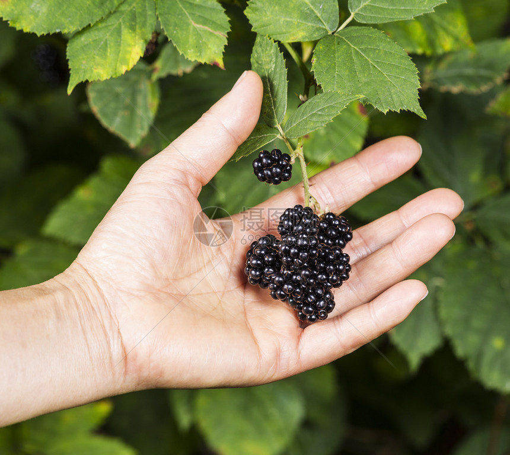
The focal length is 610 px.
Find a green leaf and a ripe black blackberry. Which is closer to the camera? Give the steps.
Green leaf: pixel (368, 68), depth ≈ 25.8 cm
Ripe black blackberry: pixel (263, 260), depth ≈ 28.8 cm
Depths: 25.8 < 28.8
Answer: green leaf
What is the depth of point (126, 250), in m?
0.283
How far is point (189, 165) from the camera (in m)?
0.288
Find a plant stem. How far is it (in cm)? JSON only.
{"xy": [302, 166], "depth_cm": 27.5}
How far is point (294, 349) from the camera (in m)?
0.303
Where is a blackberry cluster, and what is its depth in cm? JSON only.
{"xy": [302, 260], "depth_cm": 27.4}
